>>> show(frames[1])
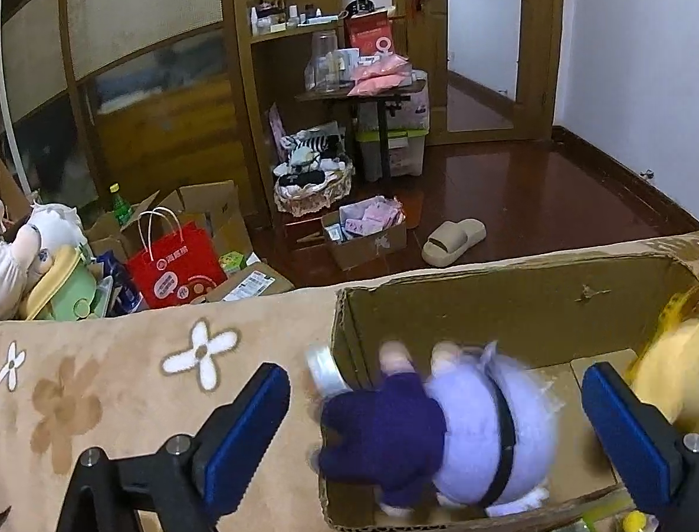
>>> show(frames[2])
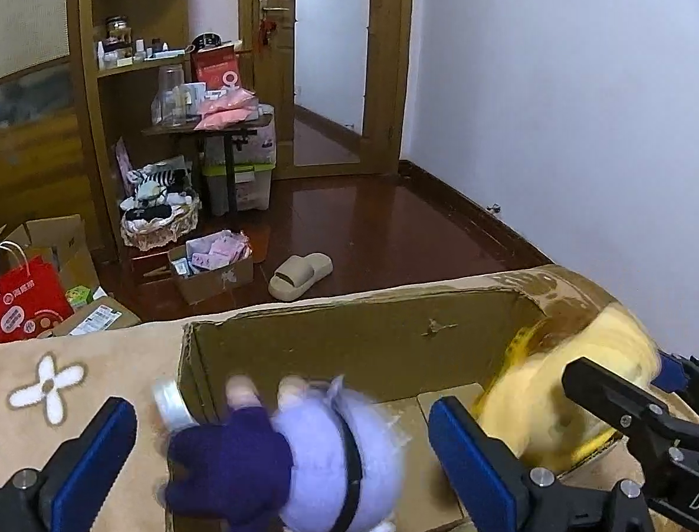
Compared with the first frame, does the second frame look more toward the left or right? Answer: right
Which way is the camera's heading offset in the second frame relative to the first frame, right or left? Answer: right
